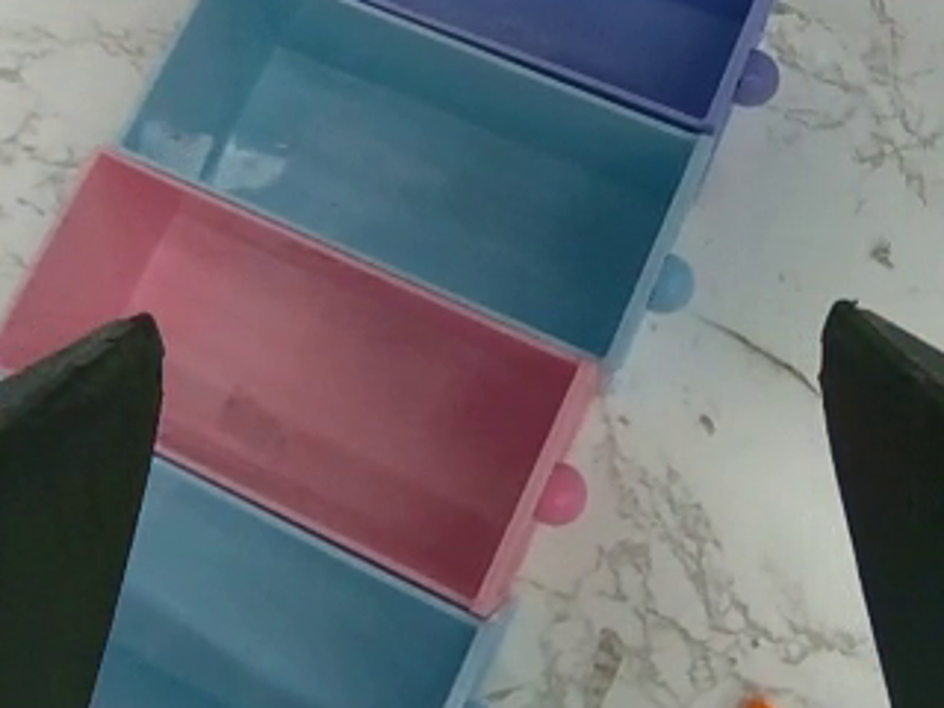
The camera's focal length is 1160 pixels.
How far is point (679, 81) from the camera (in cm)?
42.1
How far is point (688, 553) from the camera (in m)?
0.38
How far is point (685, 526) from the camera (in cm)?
38.0
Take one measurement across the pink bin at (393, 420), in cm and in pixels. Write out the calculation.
Actual size ≈ 17.9 cm
Edge pixels: (45, 249), (578, 509)
Apparent size = √((578 - 45)² + (509 - 249)²) = 593 px
